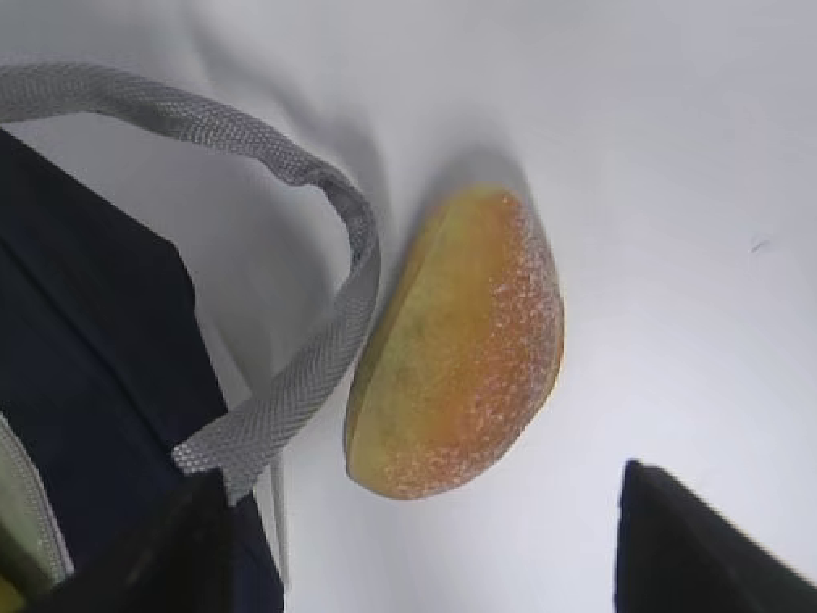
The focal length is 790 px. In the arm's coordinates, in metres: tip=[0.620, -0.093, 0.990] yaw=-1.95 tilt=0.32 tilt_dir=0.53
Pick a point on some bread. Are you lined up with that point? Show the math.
Bread: pixel (459, 366)
Going straight down, the gripper lands at: (520, 340)
Offset right in the picture ≈ -0.019 m
Offset up in the picture ≈ -0.007 m
Picture right, in the arm's axes = (cos(yaw), sin(yaw)) = (cos(-1.95), sin(-1.95)) = (-0.370, -0.929)
Picture up, in the arm's axes = (-sin(yaw), cos(yaw)) = (0.929, -0.370)
Move = offset right × picture right + offset up × picture up = -0.019 × (-0.370, -0.929) + (-0.007) × (0.929, -0.370) = (0.001, 0.020) m
Target = tip + move = (0.620, -0.093) + (0.001, 0.020) = (0.621, -0.073) m
Distance to move = √(0.001² + 0.020²) = 0.02002 m
Lined up (within 0.02 m)? 0.02002 ≥ 0.02, so no
